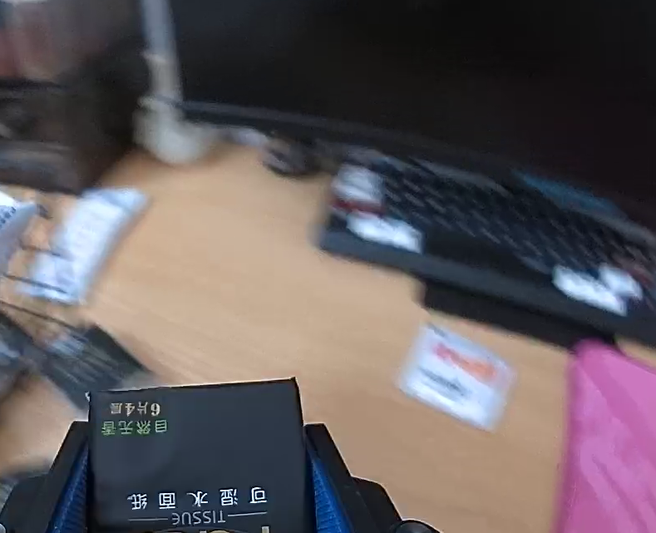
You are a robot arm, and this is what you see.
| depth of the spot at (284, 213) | 43.9 cm |
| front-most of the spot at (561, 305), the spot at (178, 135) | the spot at (561, 305) |
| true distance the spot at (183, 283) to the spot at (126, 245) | 6.9 cm |
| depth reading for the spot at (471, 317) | 36.1 cm |
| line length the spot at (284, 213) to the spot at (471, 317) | 18.0 cm |
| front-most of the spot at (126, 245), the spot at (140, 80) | the spot at (126, 245) |
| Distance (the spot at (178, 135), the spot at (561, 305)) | 36.9 cm |
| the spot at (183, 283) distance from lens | 36.4 cm |
